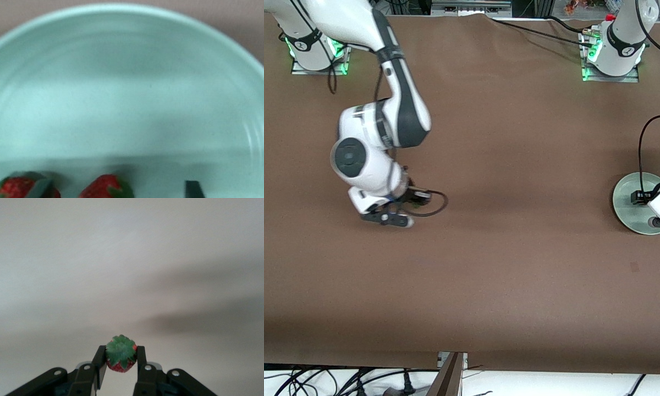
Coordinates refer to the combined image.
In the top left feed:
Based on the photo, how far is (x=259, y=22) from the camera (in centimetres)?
15.4

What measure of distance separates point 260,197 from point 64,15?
0.487ft

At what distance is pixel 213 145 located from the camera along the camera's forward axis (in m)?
0.173

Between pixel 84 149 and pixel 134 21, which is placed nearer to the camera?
pixel 134 21

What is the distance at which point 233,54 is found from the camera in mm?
139

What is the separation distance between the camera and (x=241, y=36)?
0.157 m

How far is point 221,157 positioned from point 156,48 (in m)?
0.076

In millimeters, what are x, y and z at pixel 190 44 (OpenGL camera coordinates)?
(30, 28, -147)

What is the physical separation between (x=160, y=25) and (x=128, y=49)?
0.080 ft

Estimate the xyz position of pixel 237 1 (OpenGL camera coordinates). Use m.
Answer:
(0.056, 0.052, -0.152)

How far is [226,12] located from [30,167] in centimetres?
14.6

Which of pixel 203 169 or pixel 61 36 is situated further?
pixel 203 169

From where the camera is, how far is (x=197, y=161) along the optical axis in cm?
17.7

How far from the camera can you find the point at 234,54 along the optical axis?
13.8 cm

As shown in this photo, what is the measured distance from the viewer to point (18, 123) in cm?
17.4

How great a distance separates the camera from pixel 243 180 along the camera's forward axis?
177mm

